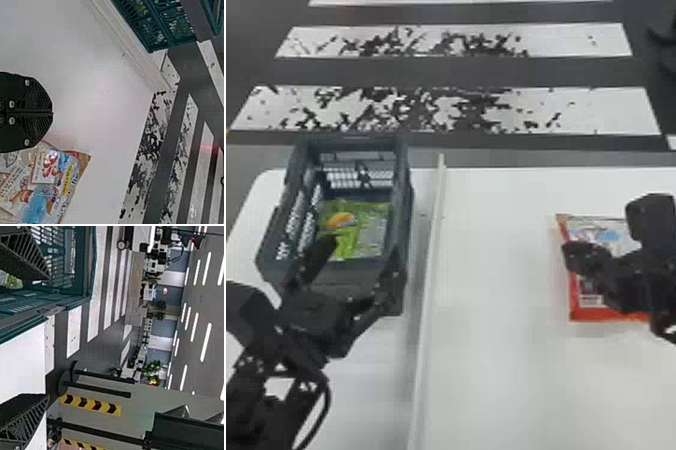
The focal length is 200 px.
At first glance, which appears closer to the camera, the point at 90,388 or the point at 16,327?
the point at 16,327

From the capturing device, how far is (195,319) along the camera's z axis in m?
8.312

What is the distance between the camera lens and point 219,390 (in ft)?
14.234

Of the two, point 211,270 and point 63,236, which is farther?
point 211,270

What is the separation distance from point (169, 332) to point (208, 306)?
5.441 metres

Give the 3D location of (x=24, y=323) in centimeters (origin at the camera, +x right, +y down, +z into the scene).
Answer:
(-10.5, -1.7, 25.1)

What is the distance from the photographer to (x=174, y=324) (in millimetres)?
11817

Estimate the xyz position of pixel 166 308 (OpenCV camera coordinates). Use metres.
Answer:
(3.291, -1.767, 11.965)

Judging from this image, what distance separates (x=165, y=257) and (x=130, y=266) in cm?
351.6

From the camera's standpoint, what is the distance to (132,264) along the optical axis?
627.9cm

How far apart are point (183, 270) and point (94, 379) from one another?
10324mm

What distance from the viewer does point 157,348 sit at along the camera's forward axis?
480.49 inches

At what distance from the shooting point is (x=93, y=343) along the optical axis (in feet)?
12.235

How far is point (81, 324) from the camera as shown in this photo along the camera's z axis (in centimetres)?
294.0

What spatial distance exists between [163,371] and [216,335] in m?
7.337

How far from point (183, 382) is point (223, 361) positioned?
4.275 m

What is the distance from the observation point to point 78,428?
172.3cm

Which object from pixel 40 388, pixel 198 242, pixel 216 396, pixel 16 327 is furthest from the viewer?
pixel 198 242

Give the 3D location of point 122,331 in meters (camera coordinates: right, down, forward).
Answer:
(0.364, -0.199, 6.636)

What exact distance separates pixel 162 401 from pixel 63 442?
1.430 m

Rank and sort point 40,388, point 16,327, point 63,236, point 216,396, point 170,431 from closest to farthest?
point 16,327, point 63,236, point 40,388, point 170,431, point 216,396

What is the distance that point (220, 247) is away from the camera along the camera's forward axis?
618.3cm

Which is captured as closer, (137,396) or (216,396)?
(137,396)
